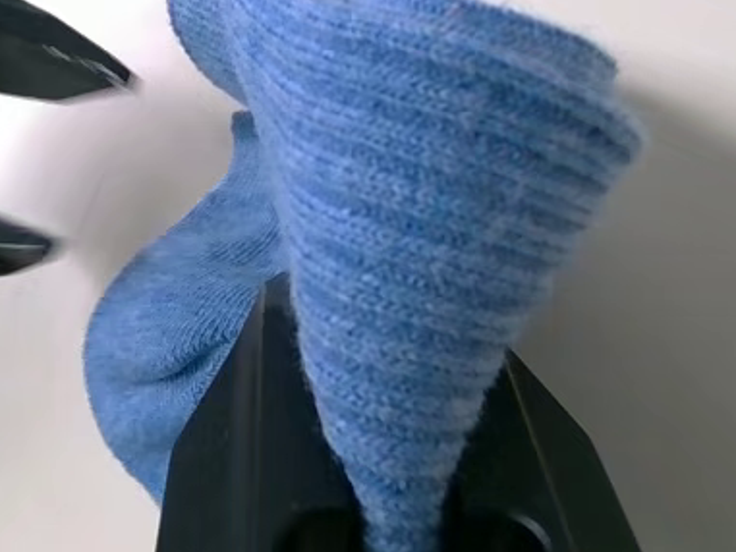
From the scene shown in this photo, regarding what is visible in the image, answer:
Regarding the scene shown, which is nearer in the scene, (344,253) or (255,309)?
(344,253)

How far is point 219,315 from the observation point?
110mm

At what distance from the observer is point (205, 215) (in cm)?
14.2

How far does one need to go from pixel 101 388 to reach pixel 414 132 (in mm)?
93

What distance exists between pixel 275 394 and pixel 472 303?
2.0cm

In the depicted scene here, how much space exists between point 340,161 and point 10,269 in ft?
0.37

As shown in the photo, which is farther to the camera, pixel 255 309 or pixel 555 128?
pixel 255 309

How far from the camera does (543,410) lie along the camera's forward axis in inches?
2.84

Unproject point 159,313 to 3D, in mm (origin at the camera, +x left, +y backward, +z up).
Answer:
(32, -115, -6)

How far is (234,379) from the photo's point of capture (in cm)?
6.9

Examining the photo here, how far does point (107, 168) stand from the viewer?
25.8 centimetres

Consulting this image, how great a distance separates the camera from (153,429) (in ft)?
0.38

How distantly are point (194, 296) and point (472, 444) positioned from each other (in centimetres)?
6.1

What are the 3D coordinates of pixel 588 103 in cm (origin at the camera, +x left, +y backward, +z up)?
(-1.7, -5.8, 1.3)

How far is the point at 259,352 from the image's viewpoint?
0.233 feet

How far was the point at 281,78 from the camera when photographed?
2.30 inches

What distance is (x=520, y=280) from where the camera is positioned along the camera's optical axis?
0.199ft

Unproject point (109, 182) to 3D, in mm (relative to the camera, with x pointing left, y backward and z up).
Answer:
(90, -254, 32)

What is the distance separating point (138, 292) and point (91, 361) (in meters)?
0.02
